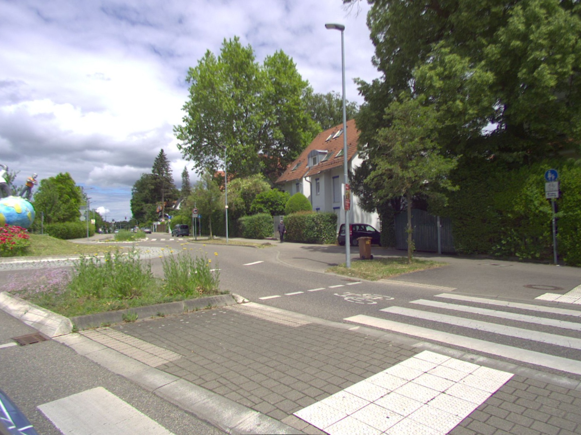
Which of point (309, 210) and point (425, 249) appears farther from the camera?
point (309, 210)

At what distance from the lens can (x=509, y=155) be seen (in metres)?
14.5

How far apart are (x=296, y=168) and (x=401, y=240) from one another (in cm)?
2082

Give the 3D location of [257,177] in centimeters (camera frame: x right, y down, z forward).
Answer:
(-360, -423, 3932)

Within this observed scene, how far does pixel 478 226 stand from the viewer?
14.9m

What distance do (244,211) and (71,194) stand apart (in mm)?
30339

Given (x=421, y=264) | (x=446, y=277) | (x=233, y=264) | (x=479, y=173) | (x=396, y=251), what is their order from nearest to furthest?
(x=446, y=277)
(x=421, y=264)
(x=233, y=264)
(x=479, y=173)
(x=396, y=251)

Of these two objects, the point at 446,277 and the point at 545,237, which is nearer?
the point at 446,277

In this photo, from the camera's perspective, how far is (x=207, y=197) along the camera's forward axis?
112ft

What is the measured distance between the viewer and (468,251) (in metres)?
15.4

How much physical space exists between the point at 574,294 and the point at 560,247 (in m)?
6.21

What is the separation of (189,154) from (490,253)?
38529 millimetres

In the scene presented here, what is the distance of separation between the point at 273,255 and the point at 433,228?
7787 millimetres

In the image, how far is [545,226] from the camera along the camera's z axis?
12.8 meters

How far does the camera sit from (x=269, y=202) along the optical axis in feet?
115

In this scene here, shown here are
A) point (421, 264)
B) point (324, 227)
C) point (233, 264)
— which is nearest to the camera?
point (421, 264)

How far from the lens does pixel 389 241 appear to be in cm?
1942

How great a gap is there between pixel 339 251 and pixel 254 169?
3040cm

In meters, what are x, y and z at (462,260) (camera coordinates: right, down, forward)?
(6.61, 1.61, 14.06)

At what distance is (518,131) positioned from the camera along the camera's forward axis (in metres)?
15.8

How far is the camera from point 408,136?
12996mm

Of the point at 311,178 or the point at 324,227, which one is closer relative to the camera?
the point at 324,227

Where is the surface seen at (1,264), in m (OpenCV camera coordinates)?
(-11.37, 1.81, 14.06)
